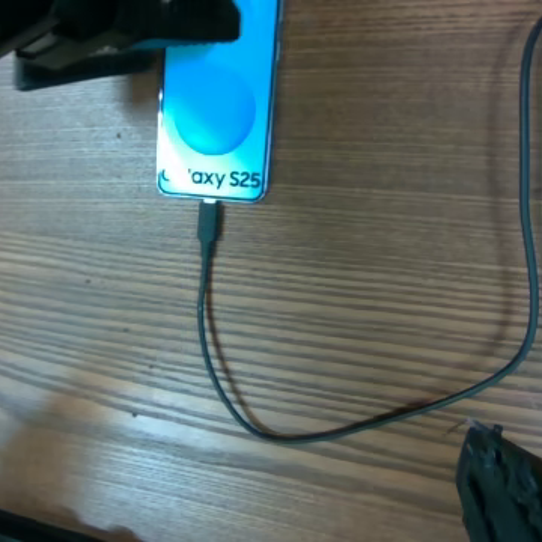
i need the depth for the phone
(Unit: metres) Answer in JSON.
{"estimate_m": 0.284}
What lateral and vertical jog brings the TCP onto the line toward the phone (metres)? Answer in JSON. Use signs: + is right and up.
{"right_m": -0.005, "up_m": 0.040}
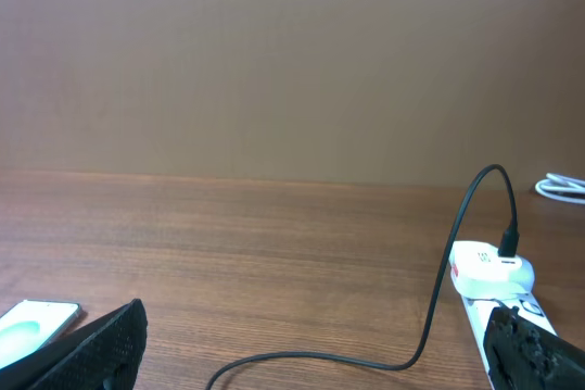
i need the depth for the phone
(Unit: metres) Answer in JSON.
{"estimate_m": 0.330}
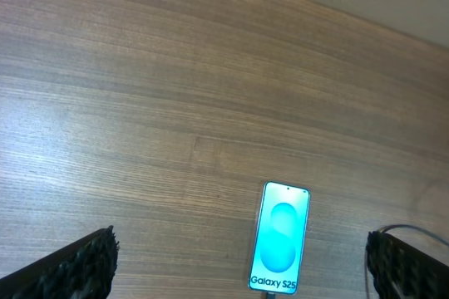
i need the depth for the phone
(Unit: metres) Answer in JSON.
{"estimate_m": 0.376}
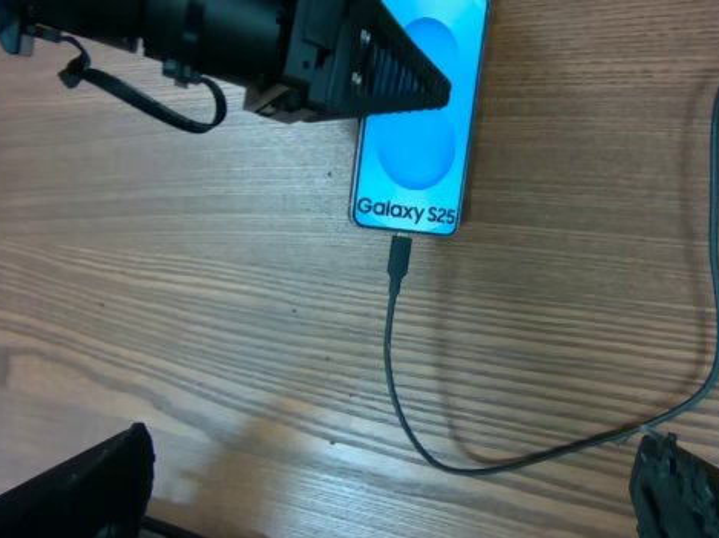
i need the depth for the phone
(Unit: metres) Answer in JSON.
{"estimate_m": 0.309}
